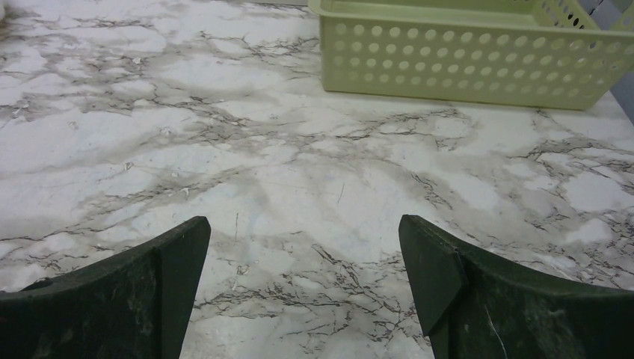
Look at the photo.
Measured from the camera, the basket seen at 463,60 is 0.280 meters away.
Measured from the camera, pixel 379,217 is 0.245 meters away.
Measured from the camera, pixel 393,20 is 0.255 meters away.
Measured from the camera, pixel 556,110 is 0.322 meters away.
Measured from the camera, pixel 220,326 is 0.197 meters away.
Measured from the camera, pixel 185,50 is 0.364 meters away.
